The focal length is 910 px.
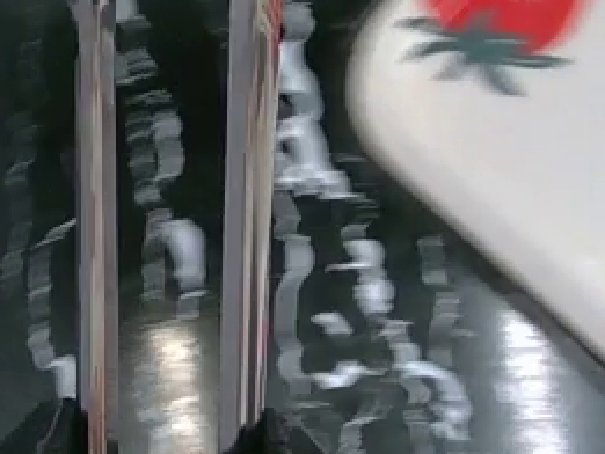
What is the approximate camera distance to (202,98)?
13.99 inches

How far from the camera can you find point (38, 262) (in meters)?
0.36

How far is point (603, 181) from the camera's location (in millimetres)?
342

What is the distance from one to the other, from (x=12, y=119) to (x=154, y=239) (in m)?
0.08

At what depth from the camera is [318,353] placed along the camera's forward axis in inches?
13.91

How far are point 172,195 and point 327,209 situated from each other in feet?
0.20

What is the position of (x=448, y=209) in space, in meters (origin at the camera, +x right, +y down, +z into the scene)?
(0.052, -0.006, 0.338)

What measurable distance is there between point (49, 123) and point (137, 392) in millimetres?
114

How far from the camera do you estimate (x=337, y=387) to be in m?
0.35

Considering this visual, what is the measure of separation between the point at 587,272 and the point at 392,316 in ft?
0.23

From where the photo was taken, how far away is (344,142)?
0.35 m

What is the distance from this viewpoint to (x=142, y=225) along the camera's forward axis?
0.36 metres

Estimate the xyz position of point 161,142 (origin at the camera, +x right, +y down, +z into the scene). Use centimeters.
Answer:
(-5.6, -3.3, 35.6)

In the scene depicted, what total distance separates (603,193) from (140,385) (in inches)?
7.44

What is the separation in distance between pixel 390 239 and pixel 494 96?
2.50 inches

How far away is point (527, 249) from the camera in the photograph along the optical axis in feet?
1.12

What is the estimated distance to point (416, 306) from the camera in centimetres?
35.1

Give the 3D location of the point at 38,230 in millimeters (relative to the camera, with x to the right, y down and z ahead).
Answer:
(-108, 1, 360)
